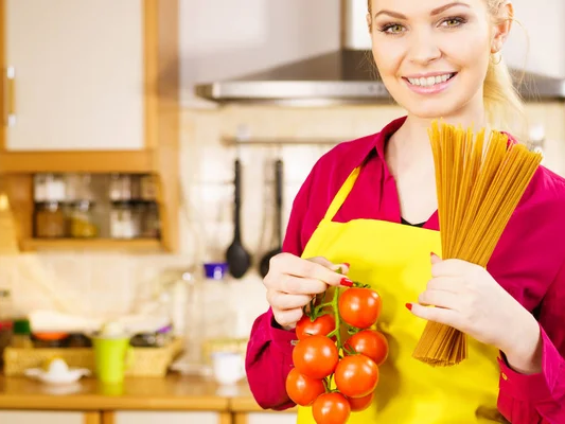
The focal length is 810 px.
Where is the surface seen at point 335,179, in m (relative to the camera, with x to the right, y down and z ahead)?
(0.08, -0.05, 1.20)

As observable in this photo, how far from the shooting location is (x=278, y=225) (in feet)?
9.10

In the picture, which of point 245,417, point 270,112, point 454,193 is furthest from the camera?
point 270,112

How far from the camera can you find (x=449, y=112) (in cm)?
104

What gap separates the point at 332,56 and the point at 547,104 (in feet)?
2.49

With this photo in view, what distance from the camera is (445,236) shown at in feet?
2.94

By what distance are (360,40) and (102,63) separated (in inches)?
32.0

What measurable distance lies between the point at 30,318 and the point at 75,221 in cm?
36

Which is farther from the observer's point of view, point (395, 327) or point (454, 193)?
point (395, 327)

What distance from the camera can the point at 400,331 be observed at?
1082mm

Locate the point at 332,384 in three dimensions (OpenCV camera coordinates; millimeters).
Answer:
(69, 240, 1130)

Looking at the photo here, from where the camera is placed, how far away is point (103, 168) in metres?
2.55

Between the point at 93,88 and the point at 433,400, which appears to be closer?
the point at 433,400

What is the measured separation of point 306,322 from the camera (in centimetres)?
102

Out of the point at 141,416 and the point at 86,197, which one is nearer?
the point at 141,416

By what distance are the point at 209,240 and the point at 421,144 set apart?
1.78m

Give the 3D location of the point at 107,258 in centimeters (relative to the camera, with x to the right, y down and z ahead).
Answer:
(-62, 16, 290)

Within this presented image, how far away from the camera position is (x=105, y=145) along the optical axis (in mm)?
2546

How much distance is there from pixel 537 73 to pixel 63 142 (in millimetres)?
1577

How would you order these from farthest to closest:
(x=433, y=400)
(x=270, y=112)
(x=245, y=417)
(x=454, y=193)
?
1. (x=270, y=112)
2. (x=245, y=417)
3. (x=433, y=400)
4. (x=454, y=193)

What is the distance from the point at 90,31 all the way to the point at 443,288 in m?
1.98

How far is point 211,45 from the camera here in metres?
2.83

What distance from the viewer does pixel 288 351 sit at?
110 cm
